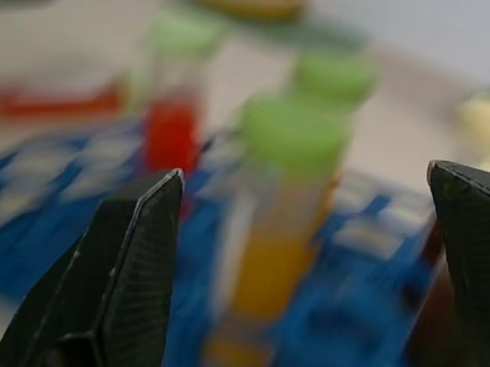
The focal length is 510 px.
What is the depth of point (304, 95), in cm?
20.5
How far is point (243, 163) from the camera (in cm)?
15.6
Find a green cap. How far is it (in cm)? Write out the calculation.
Pixel: (285, 133)
Edges: (240, 118), (342, 152)
Size in pixels = √((342 - 240)² + (152 - 118)²) = 108 px
Real size ≈ 3.3 cm
Depth = focal length × real size / size in pixels = 510 × 3.3 / 108 = 15.6 cm
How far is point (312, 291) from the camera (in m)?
0.193
